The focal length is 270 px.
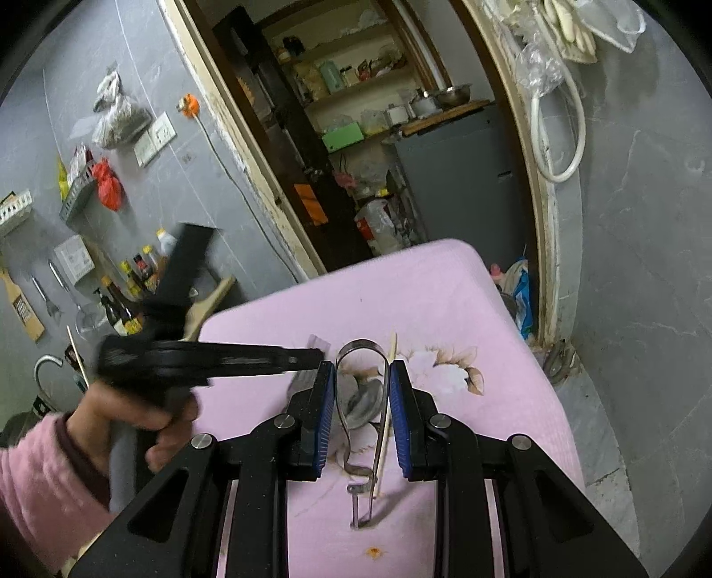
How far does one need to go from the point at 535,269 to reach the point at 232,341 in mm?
936

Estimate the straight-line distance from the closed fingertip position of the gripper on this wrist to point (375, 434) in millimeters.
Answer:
128

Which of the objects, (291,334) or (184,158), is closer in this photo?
(291,334)

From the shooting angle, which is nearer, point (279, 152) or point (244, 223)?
point (244, 223)

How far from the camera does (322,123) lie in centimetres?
163.3

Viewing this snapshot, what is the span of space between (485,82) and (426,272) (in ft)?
3.487

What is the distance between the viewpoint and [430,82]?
127.6 cm

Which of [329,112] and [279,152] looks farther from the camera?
[329,112]

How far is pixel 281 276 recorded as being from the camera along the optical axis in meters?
0.790

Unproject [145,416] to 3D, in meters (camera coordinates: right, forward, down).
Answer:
(-0.116, 0.106, 0.064)

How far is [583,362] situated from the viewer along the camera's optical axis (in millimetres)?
775

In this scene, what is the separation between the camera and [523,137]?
52.5cm

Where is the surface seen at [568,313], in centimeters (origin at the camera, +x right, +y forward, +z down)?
(78.6, 79.8, 4.8)

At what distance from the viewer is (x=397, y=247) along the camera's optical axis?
1665 mm

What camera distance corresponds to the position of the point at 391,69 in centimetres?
132.7

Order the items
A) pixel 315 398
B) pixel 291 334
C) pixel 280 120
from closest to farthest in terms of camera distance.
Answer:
pixel 315 398 → pixel 291 334 → pixel 280 120

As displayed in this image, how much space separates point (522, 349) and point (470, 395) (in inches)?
2.68

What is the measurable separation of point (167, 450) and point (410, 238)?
5.535ft

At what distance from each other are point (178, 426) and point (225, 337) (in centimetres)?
31.8

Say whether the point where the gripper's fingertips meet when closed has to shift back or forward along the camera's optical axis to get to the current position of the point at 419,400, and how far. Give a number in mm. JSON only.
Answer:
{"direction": "back", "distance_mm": 38}

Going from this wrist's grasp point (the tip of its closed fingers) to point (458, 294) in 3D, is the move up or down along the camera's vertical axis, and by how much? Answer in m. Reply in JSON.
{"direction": "up", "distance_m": 0.043}

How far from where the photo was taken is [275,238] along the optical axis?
71.8cm

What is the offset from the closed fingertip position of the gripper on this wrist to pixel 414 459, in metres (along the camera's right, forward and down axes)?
(0.015, -0.062, 0.009)

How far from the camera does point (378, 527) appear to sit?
0.492ft

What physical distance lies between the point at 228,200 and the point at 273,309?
415 millimetres

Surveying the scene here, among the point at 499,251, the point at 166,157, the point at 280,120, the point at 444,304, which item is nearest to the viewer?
the point at 444,304

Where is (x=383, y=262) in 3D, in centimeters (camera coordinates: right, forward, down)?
(4.0, 41.9, -5.8)
